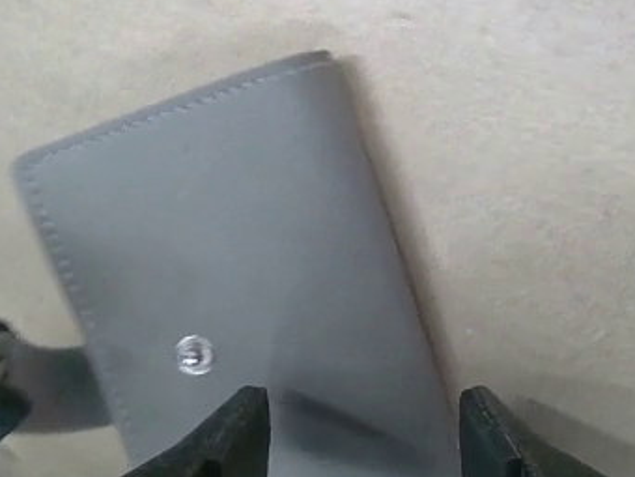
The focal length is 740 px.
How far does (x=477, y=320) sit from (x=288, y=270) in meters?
0.042

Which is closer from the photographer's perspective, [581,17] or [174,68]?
[581,17]

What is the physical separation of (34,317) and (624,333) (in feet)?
0.573

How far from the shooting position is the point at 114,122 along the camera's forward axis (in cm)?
16.4

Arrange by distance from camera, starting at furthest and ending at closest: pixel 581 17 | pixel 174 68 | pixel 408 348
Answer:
pixel 174 68, pixel 408 348, pixel 581 17

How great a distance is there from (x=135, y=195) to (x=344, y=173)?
0.154ft

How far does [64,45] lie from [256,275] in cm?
8.6

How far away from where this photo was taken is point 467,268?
15.4 centimetres

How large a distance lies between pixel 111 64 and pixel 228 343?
78mm

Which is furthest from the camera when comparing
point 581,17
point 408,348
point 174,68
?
point 174,68

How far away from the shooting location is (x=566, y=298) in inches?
5.69

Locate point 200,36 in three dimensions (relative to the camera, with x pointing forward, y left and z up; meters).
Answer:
(0.177, 0.027, 0.046)

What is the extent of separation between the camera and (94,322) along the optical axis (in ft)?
0.573

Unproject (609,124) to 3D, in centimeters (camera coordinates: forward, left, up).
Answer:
(13.4, -5.4, 2.1)

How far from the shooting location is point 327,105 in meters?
0.153

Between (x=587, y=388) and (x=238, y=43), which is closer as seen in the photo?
(x=587, y=388)

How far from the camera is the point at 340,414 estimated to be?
163 millimetres

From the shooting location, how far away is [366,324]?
0.517ft

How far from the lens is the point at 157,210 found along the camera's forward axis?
0.539ft

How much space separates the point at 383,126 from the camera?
6.22 inches

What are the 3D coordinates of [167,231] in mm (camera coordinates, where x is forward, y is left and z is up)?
(165, 33, 1)

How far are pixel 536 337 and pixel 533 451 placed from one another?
5.2 cm

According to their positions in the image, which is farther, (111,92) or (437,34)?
(111,92)
